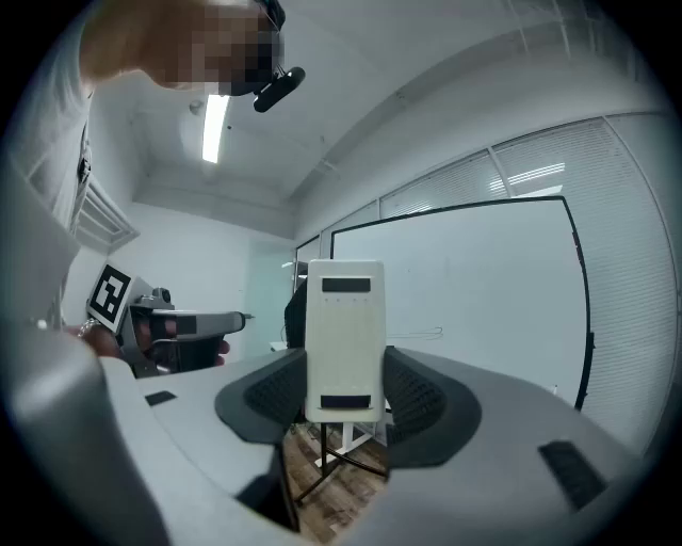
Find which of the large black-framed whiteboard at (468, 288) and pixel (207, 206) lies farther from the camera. pixel (207, 206)
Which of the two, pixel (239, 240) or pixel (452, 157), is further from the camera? pixel (239, 240)
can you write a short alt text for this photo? a gripper holds up a cream rectangular object in a room with a large whiteboard.
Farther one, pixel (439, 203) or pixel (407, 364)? pixel (439, 203)
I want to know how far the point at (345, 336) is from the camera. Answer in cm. about 9.5 centimeters
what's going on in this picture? a fisheye view shows a grey gripper with black fingers clamping a pale rectangular block with dark strips at each end, while a person on the left holds another device with a square black and white marker and a whiteboard stands behind.
